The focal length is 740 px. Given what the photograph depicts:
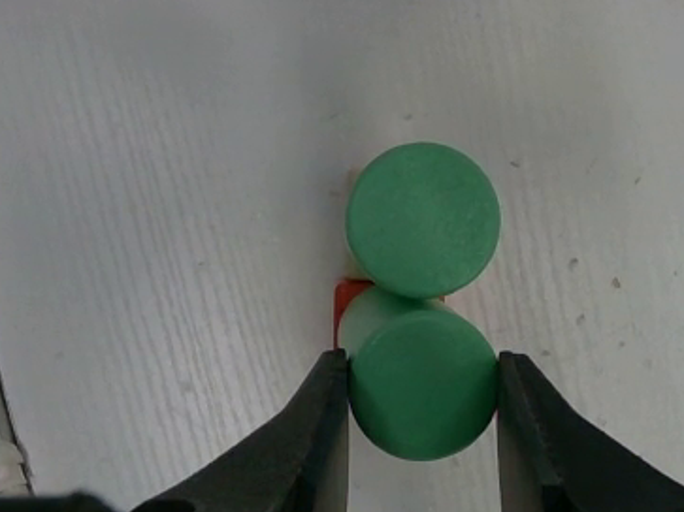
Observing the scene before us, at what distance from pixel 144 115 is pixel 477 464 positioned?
0.473 feet

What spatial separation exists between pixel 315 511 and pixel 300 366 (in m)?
0.14

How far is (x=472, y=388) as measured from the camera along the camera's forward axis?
0.14 metres

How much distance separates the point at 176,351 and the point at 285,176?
6.1cm

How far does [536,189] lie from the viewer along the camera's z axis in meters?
0.22

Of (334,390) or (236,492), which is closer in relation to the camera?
(236,492)

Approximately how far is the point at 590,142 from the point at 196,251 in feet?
0.41

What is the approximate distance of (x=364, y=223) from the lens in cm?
13.6

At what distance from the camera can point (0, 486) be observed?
0.22 meters

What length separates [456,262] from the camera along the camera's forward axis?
0.14m

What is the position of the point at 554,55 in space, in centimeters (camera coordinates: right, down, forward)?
(6.6, -6.2, 22.2)

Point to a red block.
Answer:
[343,296]

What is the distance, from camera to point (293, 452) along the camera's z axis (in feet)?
0.31

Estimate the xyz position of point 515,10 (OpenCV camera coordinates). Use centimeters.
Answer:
(5.3, -7.5, 22.2)

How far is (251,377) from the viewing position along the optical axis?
0.23 meters

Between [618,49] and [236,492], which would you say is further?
[618,49]

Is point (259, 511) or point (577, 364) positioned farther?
point (577, 364)

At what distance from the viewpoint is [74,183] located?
22.3 cm

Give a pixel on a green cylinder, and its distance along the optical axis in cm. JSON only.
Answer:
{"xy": [421, 386], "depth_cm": 13.7}
